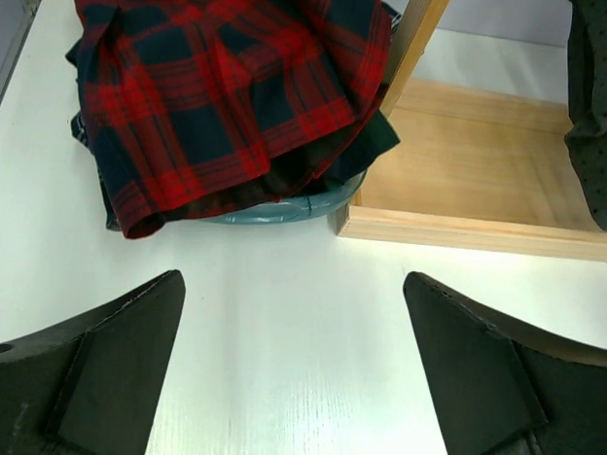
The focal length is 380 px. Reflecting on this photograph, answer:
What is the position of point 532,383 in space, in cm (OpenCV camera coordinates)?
(4.2, 2.9, 6.9)

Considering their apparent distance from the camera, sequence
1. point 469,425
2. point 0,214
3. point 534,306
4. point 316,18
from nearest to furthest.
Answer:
point 469,425 → point 316,18 → point 0,214 → point 534,306

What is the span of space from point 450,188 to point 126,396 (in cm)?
50.2

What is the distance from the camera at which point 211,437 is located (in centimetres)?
34.3

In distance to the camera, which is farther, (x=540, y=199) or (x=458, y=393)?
(x=540, y=199)

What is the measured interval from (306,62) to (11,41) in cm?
45.5

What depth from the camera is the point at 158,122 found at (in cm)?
28.0

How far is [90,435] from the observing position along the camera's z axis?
81 mm

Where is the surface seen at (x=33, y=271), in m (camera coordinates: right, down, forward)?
(-0.271, 0.044, 0.375)

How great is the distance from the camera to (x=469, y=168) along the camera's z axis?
0.544 metres

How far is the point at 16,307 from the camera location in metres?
0.358

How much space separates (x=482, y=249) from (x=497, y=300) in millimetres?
69

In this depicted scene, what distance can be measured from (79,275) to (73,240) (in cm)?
4.1

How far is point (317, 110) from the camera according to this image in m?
0.335

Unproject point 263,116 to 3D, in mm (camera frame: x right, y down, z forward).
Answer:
(-34, -95, 324)

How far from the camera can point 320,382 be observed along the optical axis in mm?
382

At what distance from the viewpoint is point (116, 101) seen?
10.63 inches

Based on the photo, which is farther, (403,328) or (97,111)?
(403,328)

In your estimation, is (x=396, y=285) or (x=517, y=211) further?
(x=517, y=211)

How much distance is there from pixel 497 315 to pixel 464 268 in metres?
0.407

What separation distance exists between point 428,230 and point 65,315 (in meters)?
0.399

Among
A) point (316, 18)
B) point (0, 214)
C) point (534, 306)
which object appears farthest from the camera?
point (534, 306)

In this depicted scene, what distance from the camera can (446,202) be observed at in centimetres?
50.9
